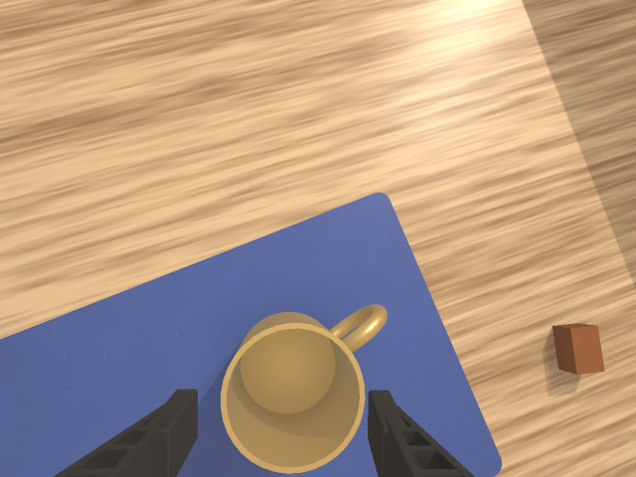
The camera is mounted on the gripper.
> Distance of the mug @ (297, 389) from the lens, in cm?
About 28.8 cm.
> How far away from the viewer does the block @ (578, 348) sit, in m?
About 0.301 m.
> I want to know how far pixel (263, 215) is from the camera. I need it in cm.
About 30.6 cm.
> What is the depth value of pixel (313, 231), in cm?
About 30.8 cm.
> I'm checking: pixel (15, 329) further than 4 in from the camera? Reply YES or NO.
YES.
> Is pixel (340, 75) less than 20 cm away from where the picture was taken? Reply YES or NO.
NO.
